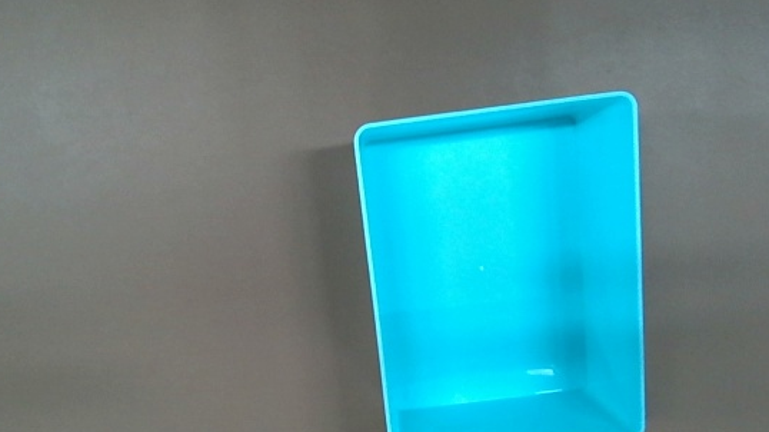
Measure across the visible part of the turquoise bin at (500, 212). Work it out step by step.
Physical size ~ 25.7 cm
Opposite edges: (372, 294), (641, 264)
Size in the image = sqrt((641 - 372)**2 + (294 - 264)**2) = 271 px
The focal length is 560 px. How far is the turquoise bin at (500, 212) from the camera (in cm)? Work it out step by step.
Depth = focal length * physical size / size in the image = 560 * 25.7 / 271 = 53.1 cm
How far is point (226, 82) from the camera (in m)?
0.566
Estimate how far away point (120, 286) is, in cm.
60.6
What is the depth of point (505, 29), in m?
0.551
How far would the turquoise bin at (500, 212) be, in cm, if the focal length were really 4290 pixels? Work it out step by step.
Depth = focal length * physical size / size in the image = 4290 * 25.7 / 271 = 406.8 cm
